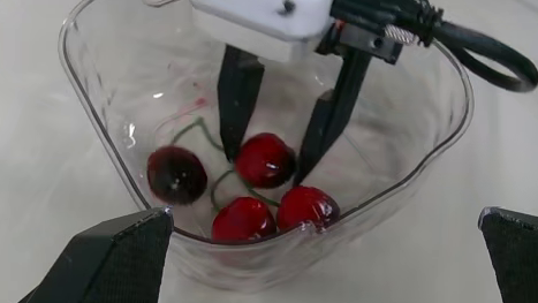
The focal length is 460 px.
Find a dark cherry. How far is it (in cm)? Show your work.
Location: (175, 172)
Opposite edges: (148, 175), (206, 175)
Size in the image = 206 - 148 = 58 px
True size: about 2.9 cm
Depth = focal length * true size / size in the image = 460 * 2.9 / 58 = 23.0 cm
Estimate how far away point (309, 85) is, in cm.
28.9
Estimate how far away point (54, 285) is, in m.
0.064
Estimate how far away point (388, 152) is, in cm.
26.7
